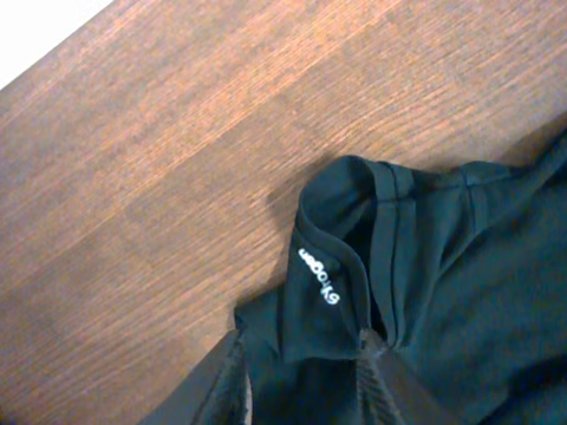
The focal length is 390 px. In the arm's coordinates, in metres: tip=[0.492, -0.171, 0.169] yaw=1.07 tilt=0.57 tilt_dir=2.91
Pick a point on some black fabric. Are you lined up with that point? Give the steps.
Black fabric: at (501, 265)
Spot straight below the gripper: (343, 285)
Offset right in the picture ≈ 0.104 m
Offset up in the picture ≈ 0.015 m
Picture right, in the arm's axes = (cos(yaw), sin(yaw)) = (cos(1.07), sin(1.07)) = (0.480, 0.877)
Picture up, in the arm's axes = (-sin(yaw), cos(yaw)) = (-0.877, 0.480)
Move = offset right × picture right + offset up × picture up = 0.104 × (0.480, 0.877) + 0.015 × (-0.877, 0.480) = (0.037, 0.098) m
Goal = tip + move = (0.492, -0.171) + (0.037, 0.098) = (0.529, -0.073) m
Distance to move = √(0.037² + 0.098²) = 0.105 m
Lined up (within 0.02 m)? 0.105 ≥ 0.02, so no
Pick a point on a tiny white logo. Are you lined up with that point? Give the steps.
Tiny white logo: at (315, 265)
Spot straight below the gripper: (343, 285)
Offset right in the picture ≈ -0.019 m
Offset up in the picture ≈ 0.014 m
Picture right, in the arm's axes = (cos(yaw), sin(yaw)) = (cos(1.07), sin(1.07)) = (0.480, 0.877)
Picture up, in the arm's axes = (-sin(yaw), cos(yaw)) = (-0.877, 0.480)
Move = offset right × picture right + offset up × picture up = -0.019 × (0.480, 0.877) + 0.014 × (-0.877, 0.480) = (-0.021, -0.010) m
Goal = tip + move = (0.492, -0.171) + (-0.021, -0.010) = (0.471, -0.181) m
Distance to move = √((-0.021)² + (-0.010)²) = 0.023 m
Lined up (within 0.02 m)? 0.023 ≥ 0.02, so no
